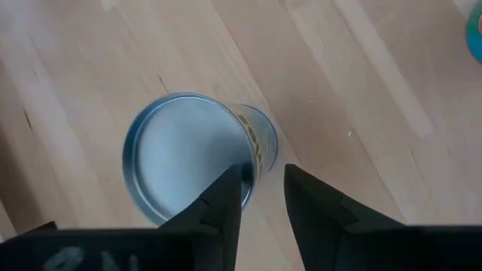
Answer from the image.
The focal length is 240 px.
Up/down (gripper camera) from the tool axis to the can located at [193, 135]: Up.
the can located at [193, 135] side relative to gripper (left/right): Left.
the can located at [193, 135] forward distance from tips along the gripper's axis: 1 cm.
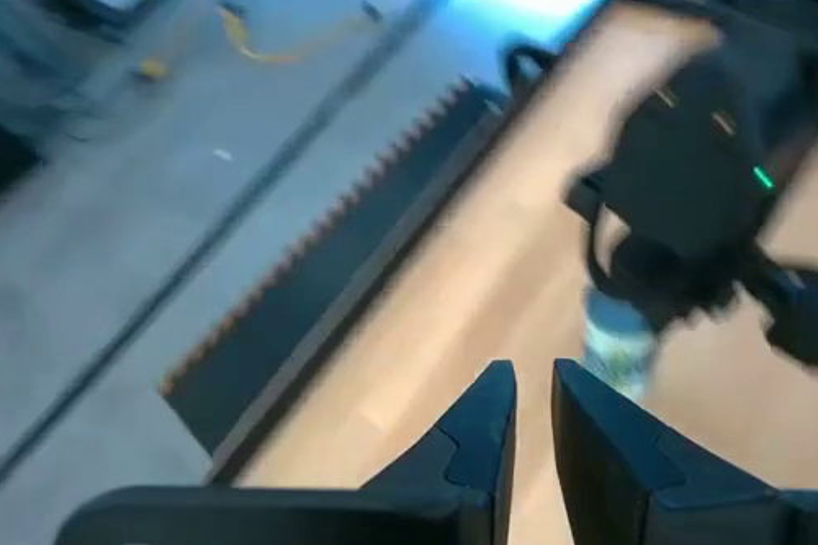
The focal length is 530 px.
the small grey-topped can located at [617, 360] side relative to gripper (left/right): Right.
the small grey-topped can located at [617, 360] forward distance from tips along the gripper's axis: 26 cm.
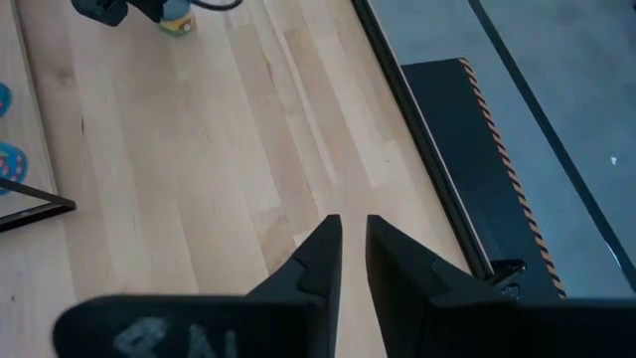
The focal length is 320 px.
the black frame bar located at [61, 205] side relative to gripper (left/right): Left.
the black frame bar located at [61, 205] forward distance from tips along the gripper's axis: 27 cm.
